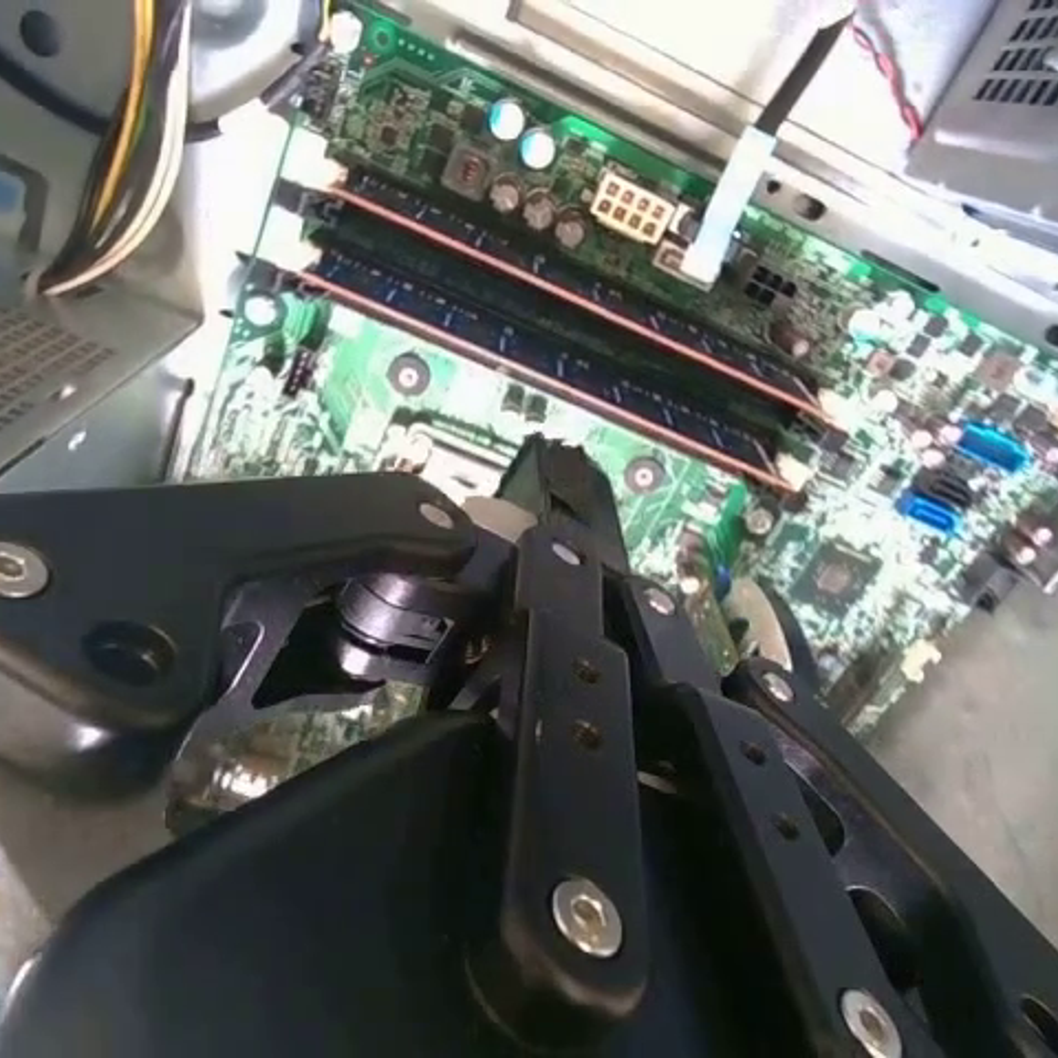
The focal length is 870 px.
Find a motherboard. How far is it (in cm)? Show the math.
Position in the image: (816, 435)
Edge pixels: (262, 234), (1055, 538)
Apparent span = sqrt((1055 - 262)^2 + (538 - 234)^2) = 849 px
True span ≈ 23.8 cm
Depth = focal length * true span / apparent span = 870 * 23.8 / 849 = 24.4 cm
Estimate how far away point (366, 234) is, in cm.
22.0
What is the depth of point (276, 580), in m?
0.087
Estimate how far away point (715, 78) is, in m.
0.226
